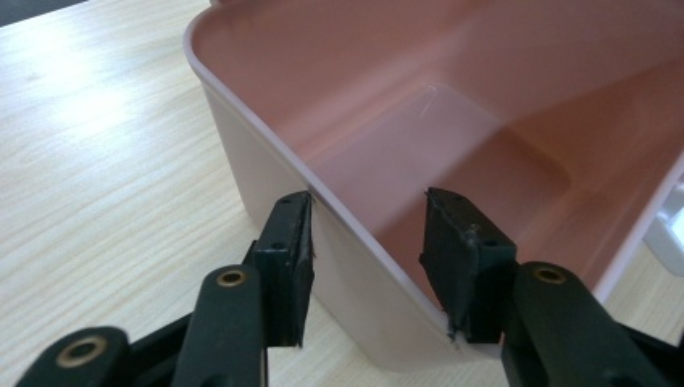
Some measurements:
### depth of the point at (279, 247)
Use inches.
2.8

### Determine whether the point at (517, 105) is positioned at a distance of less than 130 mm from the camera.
no

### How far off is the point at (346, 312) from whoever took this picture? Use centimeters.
16.8

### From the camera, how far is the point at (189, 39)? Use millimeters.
133

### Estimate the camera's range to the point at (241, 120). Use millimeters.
114

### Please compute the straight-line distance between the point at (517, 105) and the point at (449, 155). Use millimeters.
69

